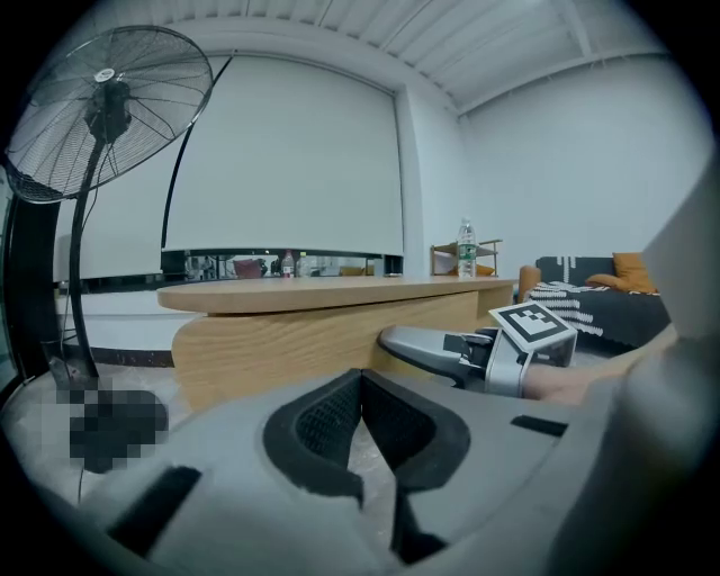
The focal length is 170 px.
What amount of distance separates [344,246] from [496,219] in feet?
5.852

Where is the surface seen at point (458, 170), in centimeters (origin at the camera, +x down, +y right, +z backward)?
(-130.5, 108.1, -153.1)

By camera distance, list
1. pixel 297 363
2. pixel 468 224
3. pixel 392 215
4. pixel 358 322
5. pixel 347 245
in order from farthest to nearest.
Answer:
pixel 392 215 → pixel 347 245 → pixel 468 224 → pixel 358 322 → pixel 297 363

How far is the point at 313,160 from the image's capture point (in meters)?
1.033

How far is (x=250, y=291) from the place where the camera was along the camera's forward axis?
0.115 m

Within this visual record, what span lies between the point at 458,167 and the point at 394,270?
56.54 inches

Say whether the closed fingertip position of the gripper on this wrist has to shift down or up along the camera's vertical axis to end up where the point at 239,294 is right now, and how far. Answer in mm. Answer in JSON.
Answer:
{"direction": "up", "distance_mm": 48}

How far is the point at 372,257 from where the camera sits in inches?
56.54

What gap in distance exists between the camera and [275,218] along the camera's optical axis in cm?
96.3

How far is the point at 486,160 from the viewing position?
1.521 m

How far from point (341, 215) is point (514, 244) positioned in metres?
1.827

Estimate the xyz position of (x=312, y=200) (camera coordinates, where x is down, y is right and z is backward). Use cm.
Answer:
(-59.0, -33.9, -106.6)

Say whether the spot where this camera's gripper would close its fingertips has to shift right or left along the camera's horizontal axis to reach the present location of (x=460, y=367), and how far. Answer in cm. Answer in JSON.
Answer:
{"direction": "right", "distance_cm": 7.5}

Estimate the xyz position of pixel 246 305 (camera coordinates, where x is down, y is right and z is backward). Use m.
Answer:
(0.014, -0.086, -0.112)

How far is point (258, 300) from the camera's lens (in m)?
0.116

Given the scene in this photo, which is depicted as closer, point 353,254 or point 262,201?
point 262,201

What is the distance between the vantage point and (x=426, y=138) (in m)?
1.288

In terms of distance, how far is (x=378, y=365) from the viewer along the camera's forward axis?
6.95 inches

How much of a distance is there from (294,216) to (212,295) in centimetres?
107.8

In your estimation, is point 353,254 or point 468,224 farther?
point 353,254

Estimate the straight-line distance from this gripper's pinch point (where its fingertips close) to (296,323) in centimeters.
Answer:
7.1

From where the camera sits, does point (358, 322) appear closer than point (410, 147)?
Yes

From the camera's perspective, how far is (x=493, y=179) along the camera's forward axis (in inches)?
59.73

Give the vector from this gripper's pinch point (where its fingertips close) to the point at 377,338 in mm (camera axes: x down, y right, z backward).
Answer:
(0, 8, -62)

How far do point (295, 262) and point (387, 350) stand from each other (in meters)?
1.003

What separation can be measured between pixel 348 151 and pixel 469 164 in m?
1.645

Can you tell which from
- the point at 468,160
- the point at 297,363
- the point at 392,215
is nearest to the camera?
the point at 297,363
